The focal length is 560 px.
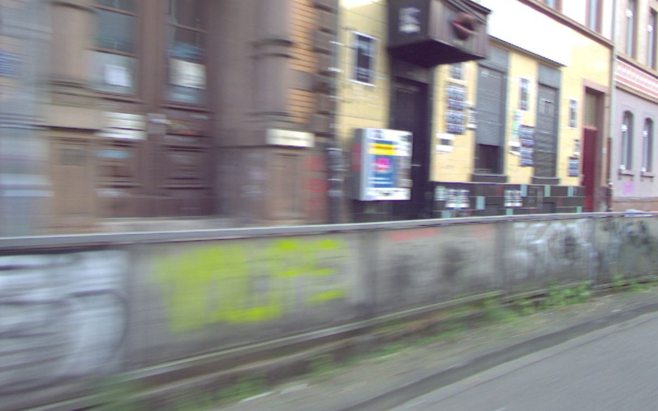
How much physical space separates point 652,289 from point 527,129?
5.49 meters

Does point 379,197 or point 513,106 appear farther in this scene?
point 513,106

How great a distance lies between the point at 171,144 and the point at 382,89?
144 inches

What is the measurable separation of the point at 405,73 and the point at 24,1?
7.38 meters

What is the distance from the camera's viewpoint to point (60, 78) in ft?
16.2

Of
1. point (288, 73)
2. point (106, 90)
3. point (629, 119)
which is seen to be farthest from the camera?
point (629, 119)

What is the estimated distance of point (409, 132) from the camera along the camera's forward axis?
9.81 meters

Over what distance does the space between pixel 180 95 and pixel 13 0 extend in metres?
4.39

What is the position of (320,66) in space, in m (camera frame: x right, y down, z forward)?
(-0.13, -1.89, 7.91)

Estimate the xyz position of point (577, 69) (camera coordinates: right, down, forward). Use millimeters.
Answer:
(6285, -3326, 14465)

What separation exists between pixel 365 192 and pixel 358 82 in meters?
1.70

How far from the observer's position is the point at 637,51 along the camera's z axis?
18.0m

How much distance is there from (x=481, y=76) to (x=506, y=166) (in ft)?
6.49

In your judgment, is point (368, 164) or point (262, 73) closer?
point (262, 73)

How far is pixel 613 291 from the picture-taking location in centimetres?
756

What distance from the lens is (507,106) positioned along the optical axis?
472 inches

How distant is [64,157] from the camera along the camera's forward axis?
16.4 feet

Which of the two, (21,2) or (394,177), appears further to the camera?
(394,177)

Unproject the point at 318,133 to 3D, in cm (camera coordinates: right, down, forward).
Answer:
(-15, -99, 802)

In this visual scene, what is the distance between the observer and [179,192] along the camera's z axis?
6.99 m

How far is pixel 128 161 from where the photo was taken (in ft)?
21.2

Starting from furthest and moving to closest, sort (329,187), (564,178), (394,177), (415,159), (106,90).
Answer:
(564,178) > (415,159) > (394,177) > (329,187) > (106,90)

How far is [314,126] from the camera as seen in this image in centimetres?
783
